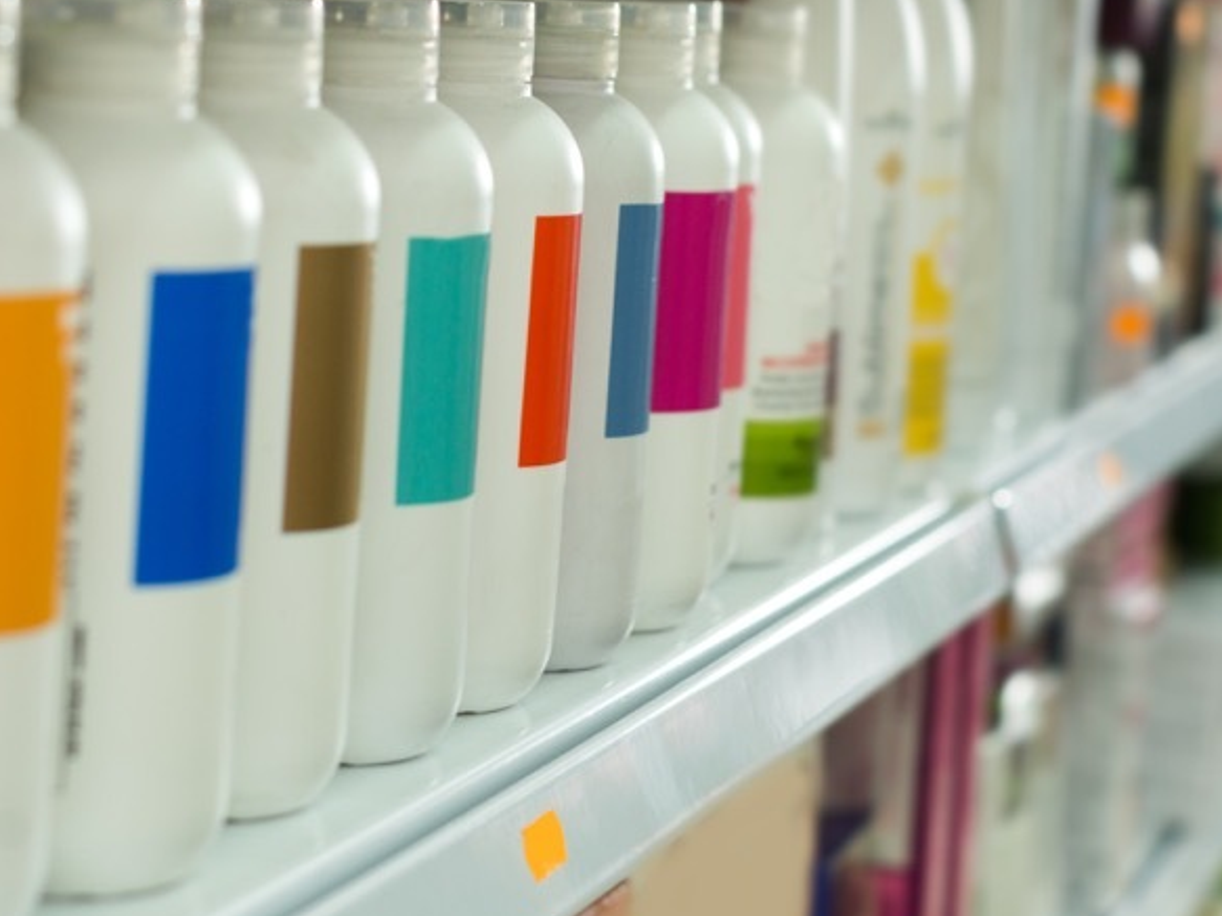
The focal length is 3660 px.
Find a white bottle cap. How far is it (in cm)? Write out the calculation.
Pixel: (112, 42)
Endpoints: (26, 30), (198, 55)
Size in pixels = √((198 - 26)² + (55 - 30)²) = 174 px
Physical size ≈ 3.8 cm
Distance from the camera = focal length · physical size / size in pixels = 3660 · 3.8 / 174 = 79.9 cm
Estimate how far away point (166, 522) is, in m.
0.810
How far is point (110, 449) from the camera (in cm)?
80.0
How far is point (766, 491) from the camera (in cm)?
118.4
